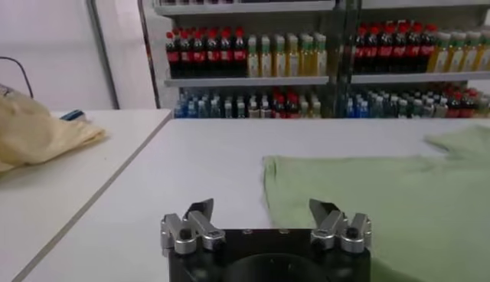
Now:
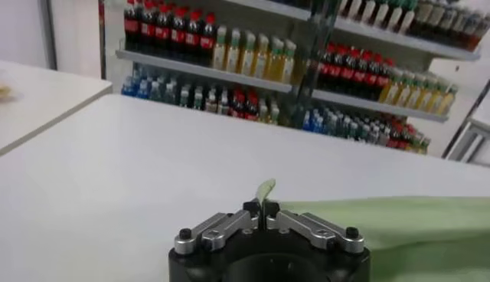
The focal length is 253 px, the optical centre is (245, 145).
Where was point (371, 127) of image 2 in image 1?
[424, 100]
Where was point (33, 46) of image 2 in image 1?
[99, 92]
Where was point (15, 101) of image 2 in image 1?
[109, 139]
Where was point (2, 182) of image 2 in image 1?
[122, 195]
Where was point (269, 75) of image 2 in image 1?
[304, 71]
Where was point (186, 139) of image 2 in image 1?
[239, 144]
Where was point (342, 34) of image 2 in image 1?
[372, 13]
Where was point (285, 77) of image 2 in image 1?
[321, 70]
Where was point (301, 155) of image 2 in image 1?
[343, 141]
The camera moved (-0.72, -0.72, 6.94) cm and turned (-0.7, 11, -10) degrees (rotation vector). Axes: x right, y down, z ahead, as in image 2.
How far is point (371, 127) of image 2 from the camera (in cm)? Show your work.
Match in image 1: (424, 100)
Lens distortion: small
Corrected for the turn = (424, 100) rotated by (0.7, -11, 10) degrees = (364, 126)
Disparity in x = 364 - 371 = -7 px, too small to triangulate
Estimated depth: about 153.7 cm
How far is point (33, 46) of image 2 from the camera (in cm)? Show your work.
Match in image 1: (99, 92)
Lens distortion: small
Corrected for the turn = (99, 92) rotated by (0.7, -11, 10) degrees = (39, 48)
Disparity in x = 39 - 33 = 6 px, too small to triangulate
Estimated depth: about 182.7 cm
